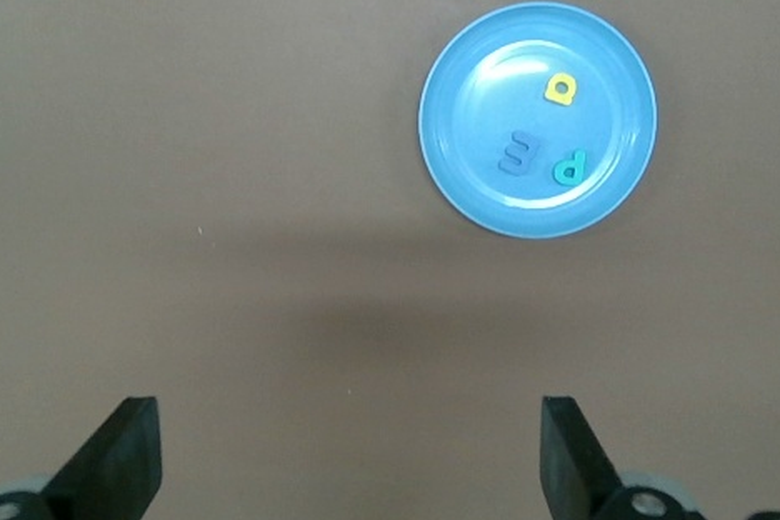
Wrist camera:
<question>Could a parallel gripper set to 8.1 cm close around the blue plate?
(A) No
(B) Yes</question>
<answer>(A) No</answer>
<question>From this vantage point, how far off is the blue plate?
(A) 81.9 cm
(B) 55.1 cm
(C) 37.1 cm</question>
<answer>(B) 55.1 cm</answer>
